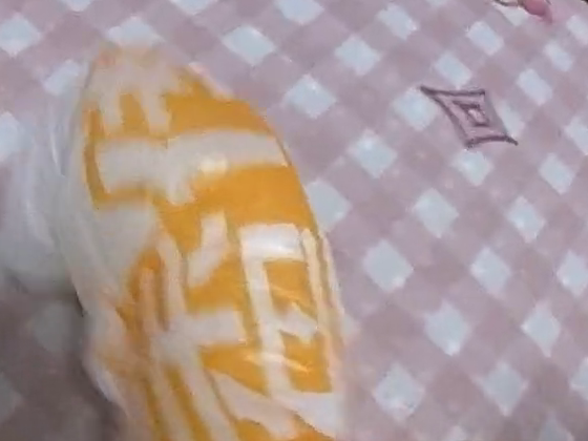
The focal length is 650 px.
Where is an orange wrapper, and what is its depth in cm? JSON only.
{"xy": [205, 295], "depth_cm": 11.0}
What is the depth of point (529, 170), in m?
0.182
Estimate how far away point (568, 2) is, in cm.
20.6
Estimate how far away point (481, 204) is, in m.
0.176
